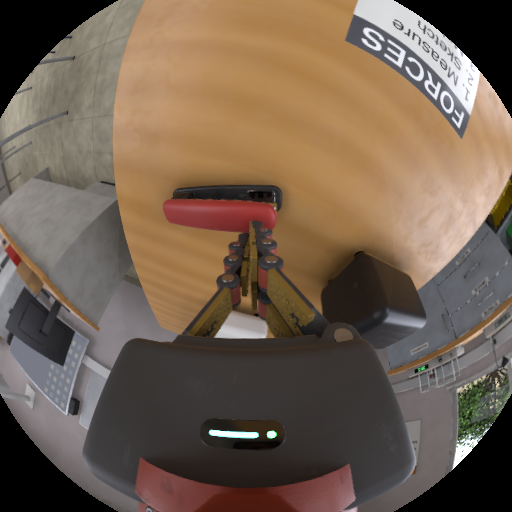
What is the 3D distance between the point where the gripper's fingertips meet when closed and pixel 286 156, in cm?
11.1

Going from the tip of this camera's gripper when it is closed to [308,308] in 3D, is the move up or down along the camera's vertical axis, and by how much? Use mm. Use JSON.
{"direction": "down", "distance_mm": 29}

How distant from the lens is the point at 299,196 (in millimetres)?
206

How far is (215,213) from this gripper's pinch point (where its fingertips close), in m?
0.05

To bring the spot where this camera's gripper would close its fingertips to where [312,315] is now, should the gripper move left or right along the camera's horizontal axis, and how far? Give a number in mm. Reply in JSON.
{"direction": "right", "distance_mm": 27}

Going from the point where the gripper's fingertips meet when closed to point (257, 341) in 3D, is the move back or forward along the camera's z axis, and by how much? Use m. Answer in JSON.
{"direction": "back", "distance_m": 0.114}

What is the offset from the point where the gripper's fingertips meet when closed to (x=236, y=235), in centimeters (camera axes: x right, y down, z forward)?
(-2.4, -2.3, 9.5)

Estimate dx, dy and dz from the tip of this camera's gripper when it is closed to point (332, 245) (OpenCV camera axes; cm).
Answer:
(12.4, -0.8, 8.5)

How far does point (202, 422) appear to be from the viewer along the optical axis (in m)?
0.03

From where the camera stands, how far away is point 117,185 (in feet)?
0.69

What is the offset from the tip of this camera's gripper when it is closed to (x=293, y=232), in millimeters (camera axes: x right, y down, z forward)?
(59, -26, 78)

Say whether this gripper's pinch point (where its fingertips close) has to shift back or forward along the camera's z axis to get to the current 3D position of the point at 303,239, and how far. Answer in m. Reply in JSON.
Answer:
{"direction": "forward", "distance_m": 0.085}

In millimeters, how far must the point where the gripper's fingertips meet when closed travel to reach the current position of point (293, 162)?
109

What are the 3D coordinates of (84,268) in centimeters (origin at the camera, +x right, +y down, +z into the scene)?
(-97.2, 7.1, 65.1)

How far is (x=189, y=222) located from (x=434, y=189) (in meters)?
0.35

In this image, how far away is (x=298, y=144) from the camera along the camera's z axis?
0.16 metres

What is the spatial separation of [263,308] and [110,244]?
1235mm

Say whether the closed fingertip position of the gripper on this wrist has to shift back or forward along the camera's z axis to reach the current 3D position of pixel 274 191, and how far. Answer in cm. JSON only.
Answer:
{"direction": "forward", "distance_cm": 2.9}

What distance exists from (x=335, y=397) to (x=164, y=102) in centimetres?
26.8

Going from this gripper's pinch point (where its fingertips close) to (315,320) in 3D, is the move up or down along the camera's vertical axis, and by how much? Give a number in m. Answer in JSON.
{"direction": "down", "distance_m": 0.034}
